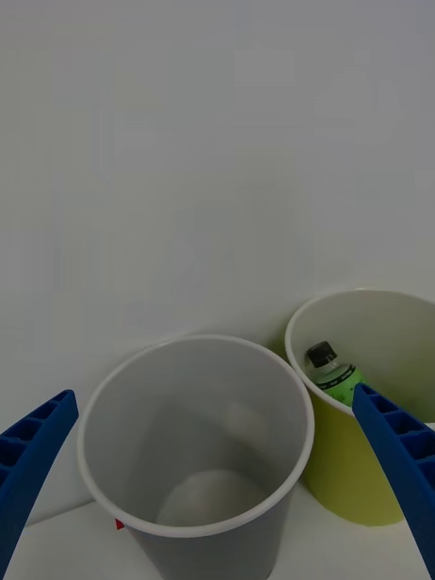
Question: From the camera, how far is the bottle @ (330,375) in cm?
Answer: 46

Question: Compute the depth of the point at (19,555) in camera coordinates. In cm, please.
Answer: 45

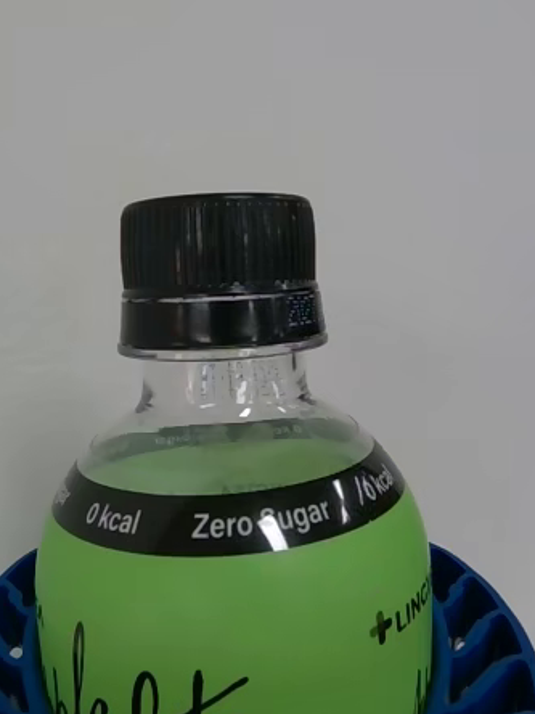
Question: From the camera, how far is the point at (396,391) in cm?
Answer: 33

Question: Compute the depth of the point at (514,269) in camera coordinates. In cm, please.
Answer: 37

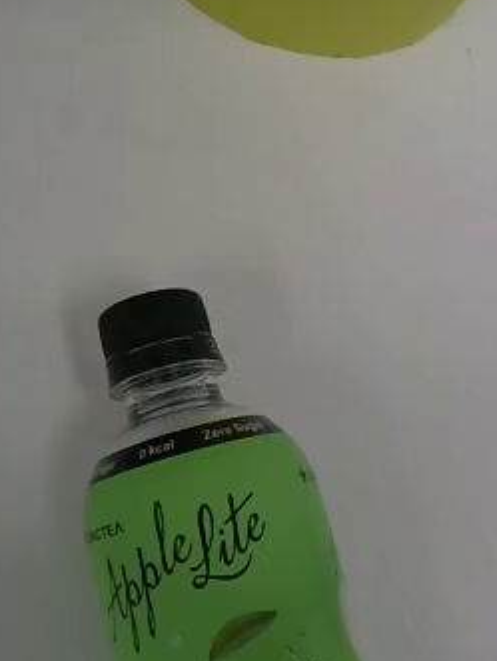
Question: From the camera, how far is the point at (290,496) in cm?
Answer: 19

Question: Compute the depth of the point at (58,644) in camera coordinates. In cm, please.
Answer: 21

